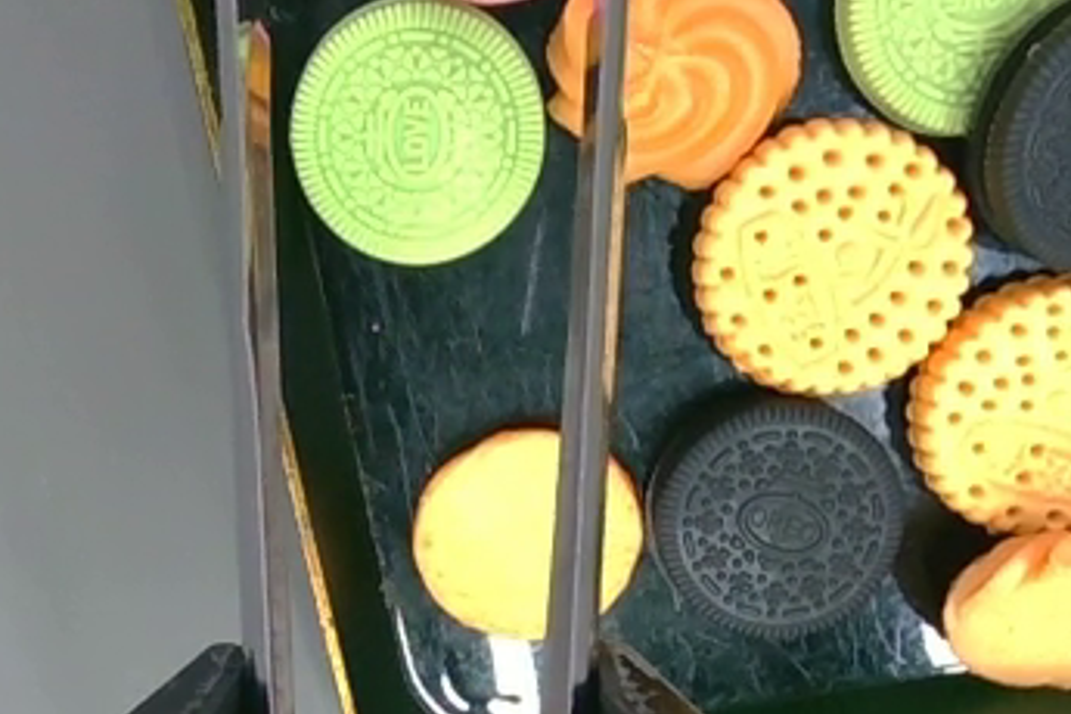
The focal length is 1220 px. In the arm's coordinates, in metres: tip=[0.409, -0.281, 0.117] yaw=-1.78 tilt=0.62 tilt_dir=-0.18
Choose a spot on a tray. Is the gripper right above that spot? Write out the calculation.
Tray: at (405, 361)
Spot straight below the gripper: (433, 506)
Error right in the picture ≈ -0.006 m
Error up in the picture ≈ 0.026 m
Picture right, in the arm's axes = (cos(yaw), sin(yaw)) = (cos(-1.78), sin(-1.78)) = (-0.208, -0.978)
Picture up, in the arm's axes = (-sin(yaw), cos(yaw)) = (0.978, -0.208)
Move = error right × picture right + error up × picture up = -0.006 × (-0.208, -0.978) + 0.026 × (0.978, -0.208) = (0.027, 0.000) m
New position = tip + move = (0.409, -0.281) + (0.027, 0.000) = (0.436, -0.281) m
Length of the move = √(0.027² + 0.000²) = 0.027 m
Lined up (within 0.02 m)? 0.027 ≥ 0.02, so no
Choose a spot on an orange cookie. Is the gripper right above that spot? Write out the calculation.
Orange cookie: at (833, 265)
Spot straight below the gripper: (433, 506)
Error right in the picture ≈ 0.070 m
Error up in the picture ≈ 0.046 m
Picture right, in the arm's axes = (cos(yaw), sin(yaw)) = (cos(-1.78), sin(-1.78)) = (-0.208, -0.978)
Picture up, in the arm's axes = (-sin(yaw), cos(yaw)) = (0.978, -0.208)
Move = error right × picture right + error up × picture up = 0.070 × (-0.208, -0.978) + 0.046 × (0.978, -0.208) = (0.030, -0.078) m
New position = tip + move = (0.409, -0.281) + (0.030, -0.078) = (0.439, -0.359) m
Length of the move = √(0.030² + (-0.078)²) = 0.084 m
Lined up (within 0.02 m)? 0.084 ≥ 0.02, so no
